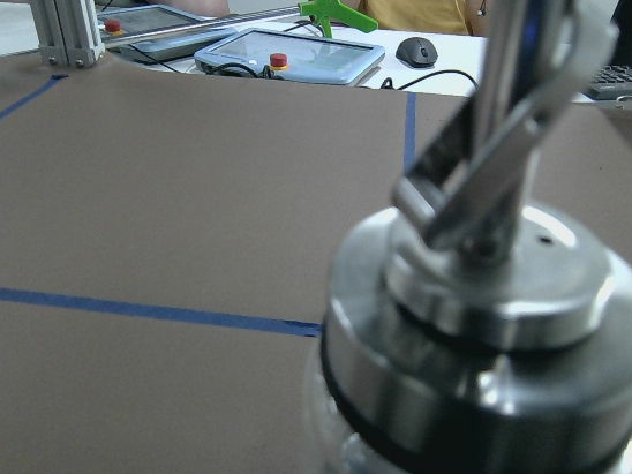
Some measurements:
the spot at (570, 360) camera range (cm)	11.3
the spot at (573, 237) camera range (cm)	12.8
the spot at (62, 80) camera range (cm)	61.7
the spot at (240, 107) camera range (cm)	57.0
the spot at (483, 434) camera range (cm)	10.9
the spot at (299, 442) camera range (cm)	24.6
